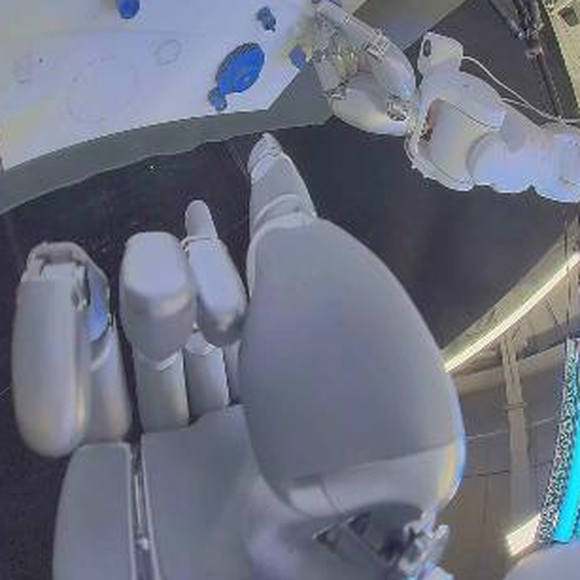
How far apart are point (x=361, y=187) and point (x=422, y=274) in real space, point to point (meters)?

0.418m

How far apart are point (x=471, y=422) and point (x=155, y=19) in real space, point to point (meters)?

3.186m

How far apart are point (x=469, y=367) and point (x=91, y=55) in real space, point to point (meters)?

3.164m

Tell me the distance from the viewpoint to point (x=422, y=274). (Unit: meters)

1.047m

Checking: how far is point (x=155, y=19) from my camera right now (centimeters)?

11.9cm

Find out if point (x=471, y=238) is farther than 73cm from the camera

yep

